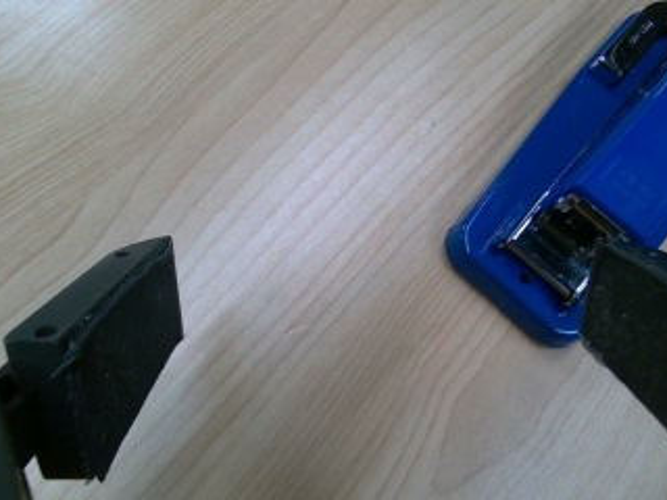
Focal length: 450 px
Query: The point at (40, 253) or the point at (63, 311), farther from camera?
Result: point at (40, 253)
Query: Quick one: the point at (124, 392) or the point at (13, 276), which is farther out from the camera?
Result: point at (13, 276)
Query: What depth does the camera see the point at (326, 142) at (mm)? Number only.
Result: 149
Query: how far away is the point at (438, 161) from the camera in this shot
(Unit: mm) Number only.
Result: 150
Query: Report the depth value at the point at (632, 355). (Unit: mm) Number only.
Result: 81
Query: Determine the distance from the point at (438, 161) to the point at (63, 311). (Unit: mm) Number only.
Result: 119
